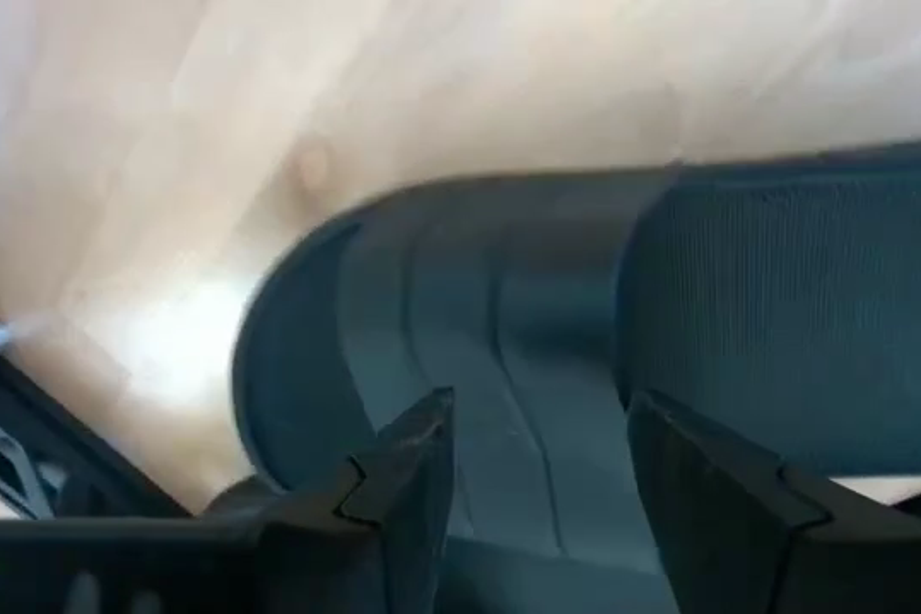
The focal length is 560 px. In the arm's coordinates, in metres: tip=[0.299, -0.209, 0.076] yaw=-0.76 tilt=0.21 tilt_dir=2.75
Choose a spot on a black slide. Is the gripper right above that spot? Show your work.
Black slide: pixel (508, 325)
Where the gripper would land: (537, 371)
Offset right in the image ≈ -0.008 m
Offset up in the image ≈ 0.009 m
Image right, in the arm's axes = (cos(yaw), sin(yaw)) = (cos(-0.76), sin(-0.76)) = (0.725, -0.689)
Image up, in the arm's axes = (-sin(yaw), cos(yaw)) = (0.689, 0.725)
Move = offset right × image right + offset up × image up = -0.008 × (0.725, -0.689) + 0.009 × (0.689, 0.725) = (0.000, 0.012) m
Goal = tip + move = (0.299, -0.209) + (0.000, 0.012) = (0.299, -0.197) m
Length of the move = √(0.000² + 0.012²) = 0.012 m
Lined up (within 0.02 m)? 0.012 < 0.02, so yes
